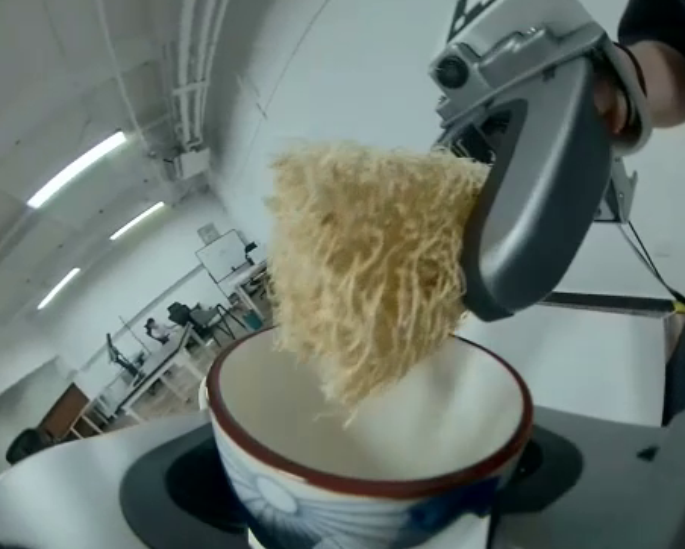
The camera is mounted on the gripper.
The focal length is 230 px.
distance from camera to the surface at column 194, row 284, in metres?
5.149 m
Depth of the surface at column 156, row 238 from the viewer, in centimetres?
468.3 cm
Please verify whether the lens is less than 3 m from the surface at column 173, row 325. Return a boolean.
False
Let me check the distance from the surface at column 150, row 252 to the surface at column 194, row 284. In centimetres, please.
130.8 cm
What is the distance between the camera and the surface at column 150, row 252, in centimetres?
461.9 cm
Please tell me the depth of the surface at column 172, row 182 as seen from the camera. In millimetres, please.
3934 mm
